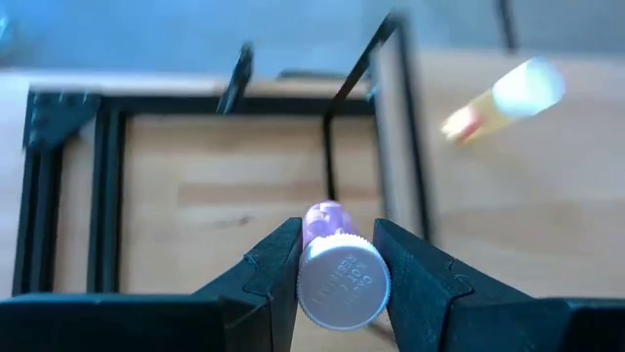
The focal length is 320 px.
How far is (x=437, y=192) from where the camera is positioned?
21.4 centimetres

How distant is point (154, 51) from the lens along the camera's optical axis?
118.9 cm

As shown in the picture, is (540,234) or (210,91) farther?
(210,91)

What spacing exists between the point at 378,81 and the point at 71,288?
1.046 feet

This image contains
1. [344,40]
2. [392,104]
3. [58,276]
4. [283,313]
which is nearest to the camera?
[283,313]

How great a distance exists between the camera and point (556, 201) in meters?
0.23

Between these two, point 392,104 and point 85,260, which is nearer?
point 392,104

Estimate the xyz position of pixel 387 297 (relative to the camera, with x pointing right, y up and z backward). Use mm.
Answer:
(19, -32, -84)

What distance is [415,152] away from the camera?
0.21 m

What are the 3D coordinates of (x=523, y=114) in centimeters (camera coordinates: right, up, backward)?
(11.4, 3.5, -17.0)

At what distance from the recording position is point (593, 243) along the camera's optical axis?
229mm

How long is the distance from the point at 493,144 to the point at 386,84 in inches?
3.58

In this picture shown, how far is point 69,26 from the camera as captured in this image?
1.15 m

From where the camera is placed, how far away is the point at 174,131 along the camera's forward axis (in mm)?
331

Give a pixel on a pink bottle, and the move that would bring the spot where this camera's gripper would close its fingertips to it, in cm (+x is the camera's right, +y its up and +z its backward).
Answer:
(332,274), offset (-0.5, -0.6, 2.6)

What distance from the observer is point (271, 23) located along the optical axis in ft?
4.25

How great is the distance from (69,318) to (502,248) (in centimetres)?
24.0

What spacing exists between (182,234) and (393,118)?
9.15 inches
